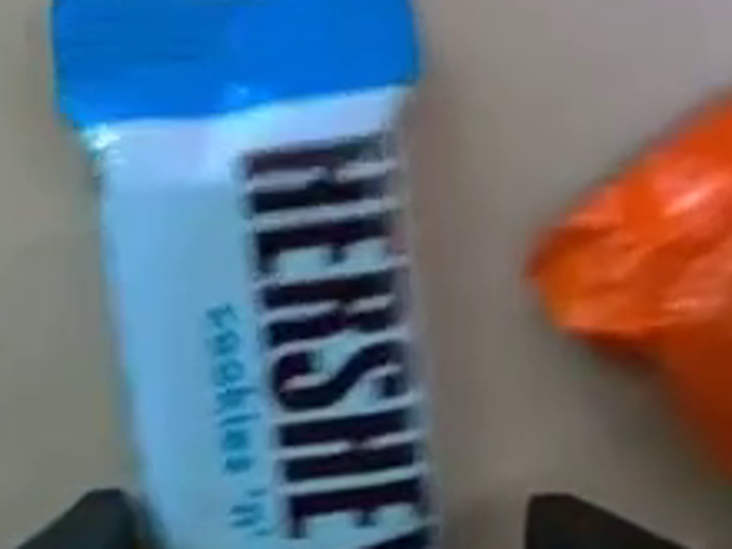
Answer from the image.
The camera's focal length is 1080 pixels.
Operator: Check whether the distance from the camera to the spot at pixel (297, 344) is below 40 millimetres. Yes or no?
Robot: No
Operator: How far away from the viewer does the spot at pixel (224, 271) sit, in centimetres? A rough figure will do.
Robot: About 10 centimetres
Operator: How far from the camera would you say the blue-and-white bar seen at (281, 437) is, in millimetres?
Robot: About 100 millimetres
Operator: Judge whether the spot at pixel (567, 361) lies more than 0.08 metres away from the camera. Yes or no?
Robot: Yes
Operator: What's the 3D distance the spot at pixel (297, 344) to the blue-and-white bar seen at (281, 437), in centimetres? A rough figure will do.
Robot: About 1 centimetre
